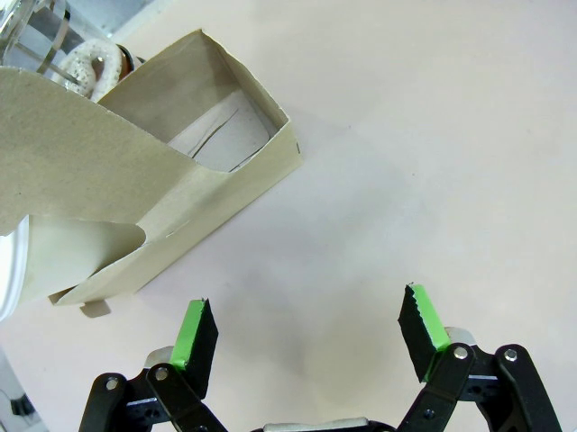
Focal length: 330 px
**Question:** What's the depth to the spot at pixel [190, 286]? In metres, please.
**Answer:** 0.248 metres

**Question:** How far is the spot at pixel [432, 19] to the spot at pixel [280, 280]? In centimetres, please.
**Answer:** 26.1 centimetres

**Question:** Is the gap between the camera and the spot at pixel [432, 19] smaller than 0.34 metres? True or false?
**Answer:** True

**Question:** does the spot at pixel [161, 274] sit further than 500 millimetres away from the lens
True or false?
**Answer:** False

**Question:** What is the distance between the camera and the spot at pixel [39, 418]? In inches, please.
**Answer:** 10.5 inches

